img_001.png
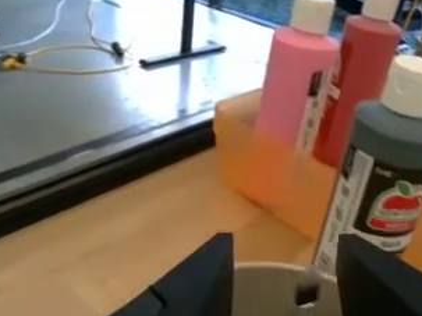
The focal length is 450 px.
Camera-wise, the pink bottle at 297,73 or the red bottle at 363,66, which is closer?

The pink bottle

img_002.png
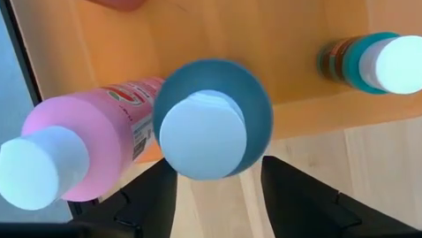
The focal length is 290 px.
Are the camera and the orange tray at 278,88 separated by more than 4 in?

Yes

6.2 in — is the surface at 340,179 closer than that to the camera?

No

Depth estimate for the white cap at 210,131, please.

3.4 in

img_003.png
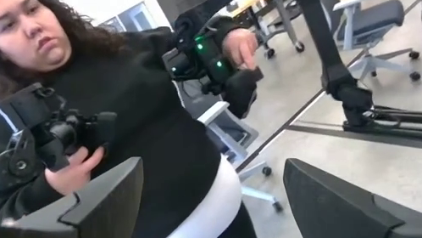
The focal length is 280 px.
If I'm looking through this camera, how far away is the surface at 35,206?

14.1 in

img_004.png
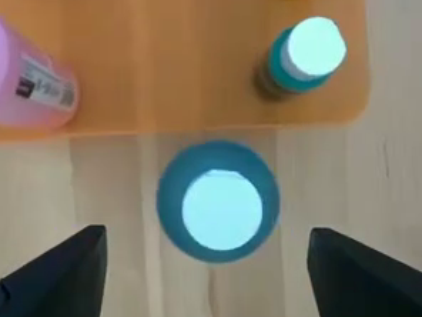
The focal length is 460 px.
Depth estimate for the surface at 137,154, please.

12.4 in

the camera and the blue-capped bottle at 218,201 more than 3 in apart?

Yes

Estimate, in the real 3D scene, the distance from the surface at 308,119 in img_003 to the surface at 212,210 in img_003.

80.3 in

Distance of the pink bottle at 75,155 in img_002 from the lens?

4.3 in

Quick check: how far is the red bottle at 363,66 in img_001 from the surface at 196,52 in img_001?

118.0 in

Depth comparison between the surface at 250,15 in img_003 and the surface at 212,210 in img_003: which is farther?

The surface at 250,15 in img_003

